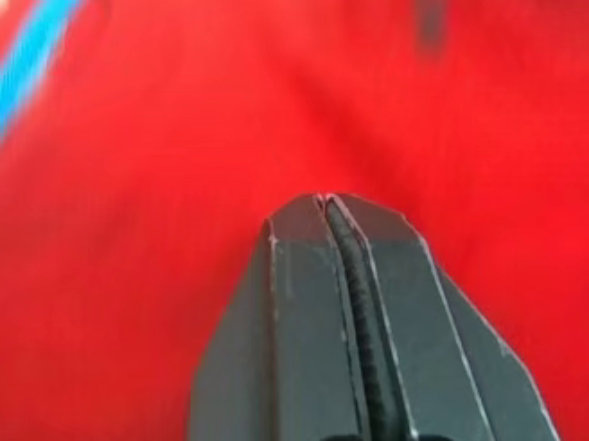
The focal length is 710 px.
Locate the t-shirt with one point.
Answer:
[212,178]

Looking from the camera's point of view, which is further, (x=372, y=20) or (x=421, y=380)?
(x=372, y=20)

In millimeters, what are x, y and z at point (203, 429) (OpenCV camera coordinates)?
(-8, 17, 59)

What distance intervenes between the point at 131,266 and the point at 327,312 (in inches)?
1.74

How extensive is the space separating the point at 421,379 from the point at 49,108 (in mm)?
103

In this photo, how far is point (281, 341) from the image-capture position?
63 millimetres

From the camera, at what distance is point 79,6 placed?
16.6 cm

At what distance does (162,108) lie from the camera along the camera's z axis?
0.434ft

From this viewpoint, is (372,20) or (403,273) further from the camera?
(372,20)

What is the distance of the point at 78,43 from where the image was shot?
15.5cm

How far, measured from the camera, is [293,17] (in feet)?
0.51

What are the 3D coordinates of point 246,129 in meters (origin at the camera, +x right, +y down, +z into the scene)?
(-0.009, -0.016, 0.124)

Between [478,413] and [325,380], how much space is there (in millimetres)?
13

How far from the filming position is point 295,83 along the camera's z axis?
134 millimetres

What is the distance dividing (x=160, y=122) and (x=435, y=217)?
0.177ft

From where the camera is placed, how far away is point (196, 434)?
0.193ft

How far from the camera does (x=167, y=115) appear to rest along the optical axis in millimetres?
130
